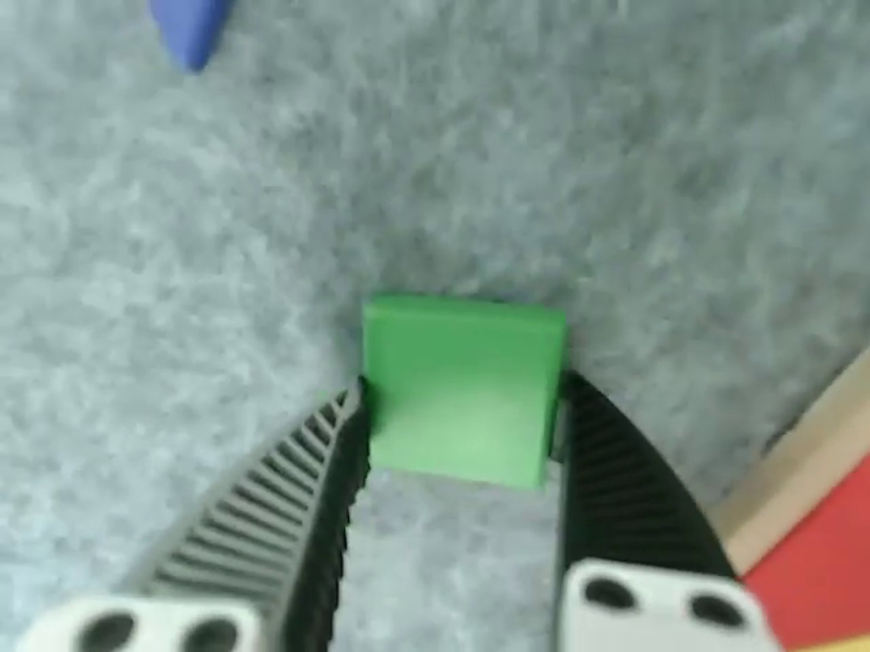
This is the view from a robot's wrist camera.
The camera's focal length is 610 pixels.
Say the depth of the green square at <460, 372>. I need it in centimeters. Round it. 11 centimeters.
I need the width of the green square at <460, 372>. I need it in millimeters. 35 millimeters.
